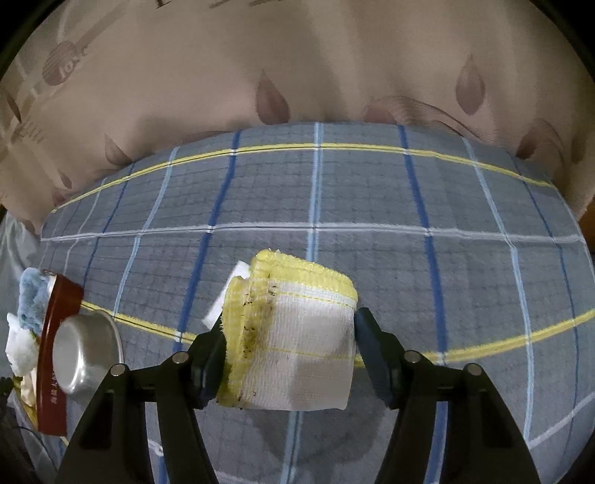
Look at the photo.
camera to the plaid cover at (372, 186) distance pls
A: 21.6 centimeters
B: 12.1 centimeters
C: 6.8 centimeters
A: 21.6 centimeters
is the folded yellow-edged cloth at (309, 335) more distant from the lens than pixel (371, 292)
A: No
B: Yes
A: No
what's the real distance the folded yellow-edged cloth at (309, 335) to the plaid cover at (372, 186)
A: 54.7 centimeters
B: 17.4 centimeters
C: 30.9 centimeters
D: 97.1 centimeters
B: 17.4 centimeters
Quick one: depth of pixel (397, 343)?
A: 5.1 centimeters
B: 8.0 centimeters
B: 8.0 centimeters
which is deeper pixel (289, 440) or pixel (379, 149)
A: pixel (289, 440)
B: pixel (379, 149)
B: pixel (379, 149)
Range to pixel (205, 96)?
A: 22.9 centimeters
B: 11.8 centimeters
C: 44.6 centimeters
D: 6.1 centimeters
A: 22.9 centimeters
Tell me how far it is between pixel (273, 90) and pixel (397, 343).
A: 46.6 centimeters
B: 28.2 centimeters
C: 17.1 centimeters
B: 28.2 centimeters
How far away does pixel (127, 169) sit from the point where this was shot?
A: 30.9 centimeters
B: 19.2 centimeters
A: 30.9 centimeters
